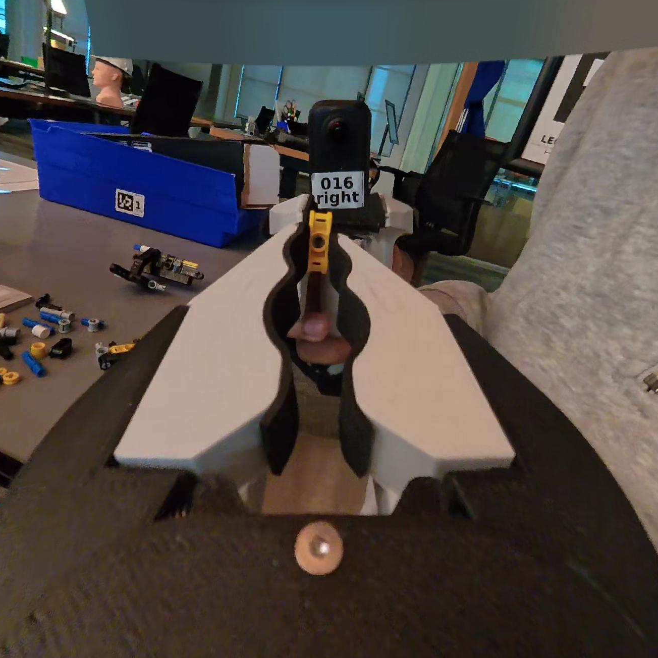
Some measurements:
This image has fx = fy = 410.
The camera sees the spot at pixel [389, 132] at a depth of 122.9 in.
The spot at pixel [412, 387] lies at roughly 3.1 in from the camera.
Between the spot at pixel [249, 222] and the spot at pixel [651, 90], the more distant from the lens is the spot at pixel [249, 222].
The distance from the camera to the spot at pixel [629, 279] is 6.2 in.
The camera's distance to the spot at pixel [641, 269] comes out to 6.0 in.
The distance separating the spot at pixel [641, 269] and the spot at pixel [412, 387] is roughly 5.2 in.
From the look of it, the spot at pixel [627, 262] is 6.3 in from the camera.
